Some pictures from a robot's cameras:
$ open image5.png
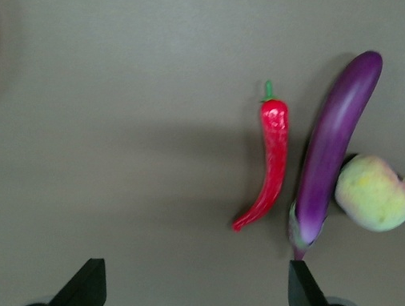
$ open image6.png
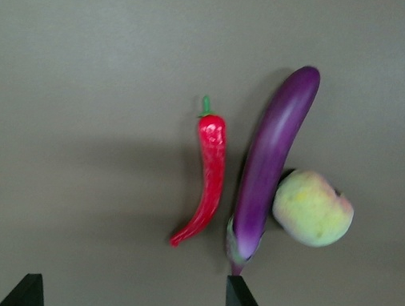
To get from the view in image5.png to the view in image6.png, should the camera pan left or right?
right
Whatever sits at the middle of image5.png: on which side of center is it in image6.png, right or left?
left
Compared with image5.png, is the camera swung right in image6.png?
yes
